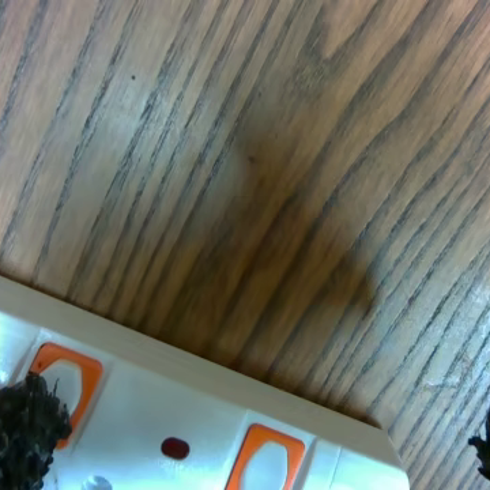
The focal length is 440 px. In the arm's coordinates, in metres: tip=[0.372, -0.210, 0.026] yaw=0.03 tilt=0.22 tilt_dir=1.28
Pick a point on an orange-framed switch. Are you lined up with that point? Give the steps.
Orange-framed switch: pixel (53, 355)
Going straight down, the gripper lands at: (266, 338)
Gap right in the image: about -0.052 m
Gap up in the image: about 0.006 m, ignoring height (the point only appears below the landing spot because of the viewpoint)
Image right, in the arm's axes = (cos(yaw), sin(yaw)) = (cos(0.03), sin(0.03)) = (1.000, 0.030)
Image up, in the arm's axes = (-sin(yaw), cos(yaw)) = (-0.030, 1.000)
Move = gap right * image right + gap up * image up = -0.052 * (1.000, 0.030) + 0.006 * (-0.030, 1.000) = (-0.052, 0.004) m
Goal = tip + move = (0.372, -0.210) + (-0.052, 0.004) = (0.320, -0.206) m
Length of the move = sqrt((-0.052)^2 + 0.004^2) = 0.052 m
Lined up (within 0.02 m)? 0.052 >= 0.02, so no
